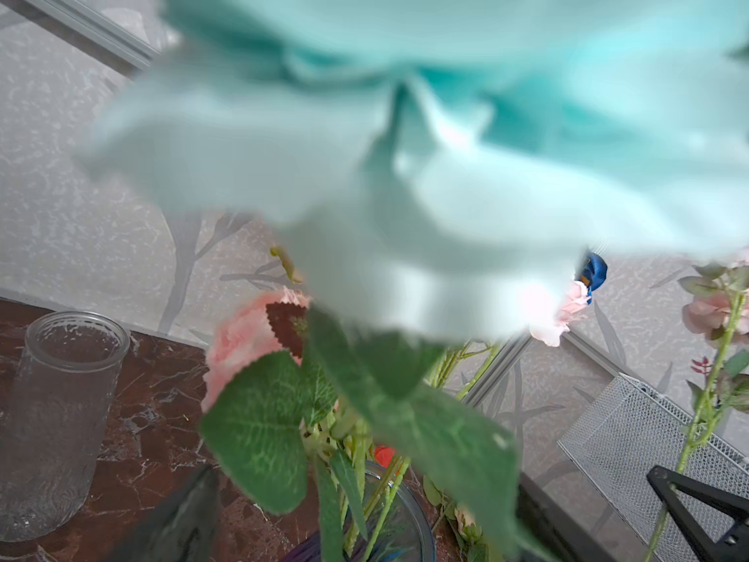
distance from fingertips to the vase at [402, 561] (centimeters): 23.2
measured fingertip distance to the pink flower at [549, 338] (centimeters): 19.8
